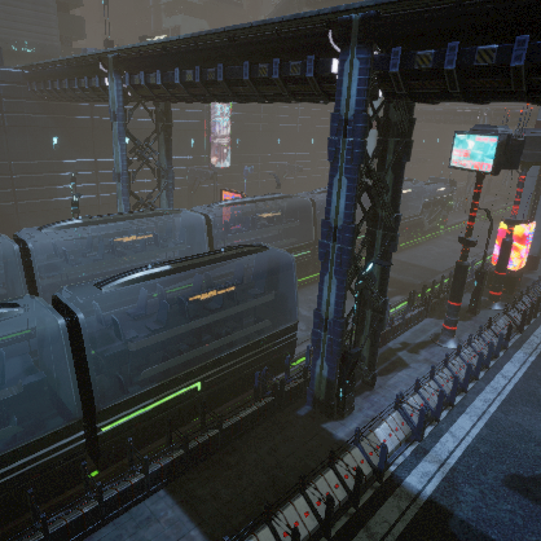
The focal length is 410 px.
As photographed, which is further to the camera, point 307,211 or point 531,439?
point 307,211

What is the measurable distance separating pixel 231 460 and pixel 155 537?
2.89 metres

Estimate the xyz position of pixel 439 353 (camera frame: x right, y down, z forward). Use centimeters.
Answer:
(744, 366, 1846)

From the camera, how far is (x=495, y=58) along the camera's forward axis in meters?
8.43

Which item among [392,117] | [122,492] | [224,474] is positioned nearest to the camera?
[122,492]

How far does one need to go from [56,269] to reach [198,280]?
6.94 meters

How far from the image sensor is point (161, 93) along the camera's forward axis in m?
17.8

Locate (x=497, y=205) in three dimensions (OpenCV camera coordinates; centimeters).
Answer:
(3268, -950, 5980)

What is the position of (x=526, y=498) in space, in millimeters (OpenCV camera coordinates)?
(6933, 6187, 11489)

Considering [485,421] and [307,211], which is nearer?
[485,421]

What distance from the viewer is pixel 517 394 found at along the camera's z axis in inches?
628

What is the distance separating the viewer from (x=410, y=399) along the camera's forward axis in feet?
46.4

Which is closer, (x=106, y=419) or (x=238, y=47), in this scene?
(x=106, y=419)

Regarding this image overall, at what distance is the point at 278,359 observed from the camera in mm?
16044

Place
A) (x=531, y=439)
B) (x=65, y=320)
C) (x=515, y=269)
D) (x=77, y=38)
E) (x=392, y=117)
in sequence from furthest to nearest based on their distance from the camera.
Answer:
(x=77, y=38), (x=515, y=269), (x=531, y=439), (x=392, y=117), (x=65, y=320)

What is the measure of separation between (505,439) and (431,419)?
7.51ft

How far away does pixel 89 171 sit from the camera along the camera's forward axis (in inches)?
1284

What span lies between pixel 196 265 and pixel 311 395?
5934 millimetres

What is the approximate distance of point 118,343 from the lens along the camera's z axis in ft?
39.8

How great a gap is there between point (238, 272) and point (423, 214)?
1058 inches

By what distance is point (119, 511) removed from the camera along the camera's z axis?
10.3 meters

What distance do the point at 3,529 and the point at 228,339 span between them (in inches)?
303

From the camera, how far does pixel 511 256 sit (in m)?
30.4
